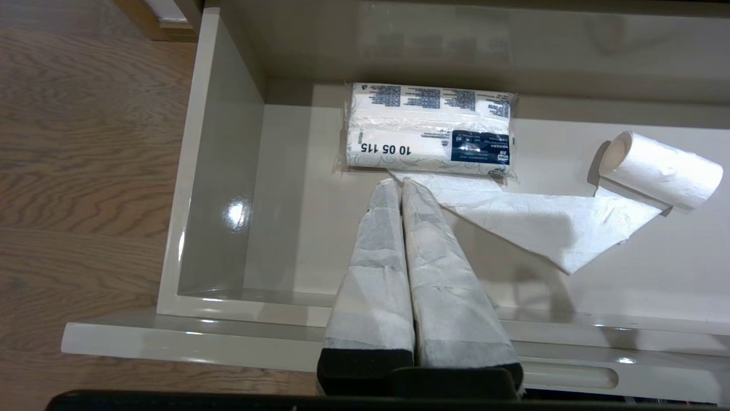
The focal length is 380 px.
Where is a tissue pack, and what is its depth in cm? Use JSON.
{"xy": [430, 129], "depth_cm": 43.6}
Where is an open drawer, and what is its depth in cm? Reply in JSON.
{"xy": [222, 189], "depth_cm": 37.3}
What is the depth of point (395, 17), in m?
0.340
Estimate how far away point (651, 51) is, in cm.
36.8
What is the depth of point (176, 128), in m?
0.876
